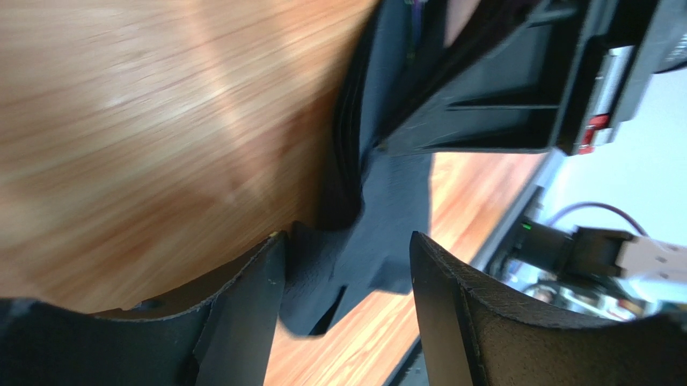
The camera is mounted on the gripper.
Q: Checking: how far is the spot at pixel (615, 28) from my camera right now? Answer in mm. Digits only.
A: 133
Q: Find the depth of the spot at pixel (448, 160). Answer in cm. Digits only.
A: 26.4
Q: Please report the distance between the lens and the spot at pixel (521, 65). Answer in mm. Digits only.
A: 151
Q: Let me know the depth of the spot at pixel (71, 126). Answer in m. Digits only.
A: 0.085
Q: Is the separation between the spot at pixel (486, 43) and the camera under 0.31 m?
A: Yes.
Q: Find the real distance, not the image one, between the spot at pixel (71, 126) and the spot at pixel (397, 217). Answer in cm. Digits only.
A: 17.4
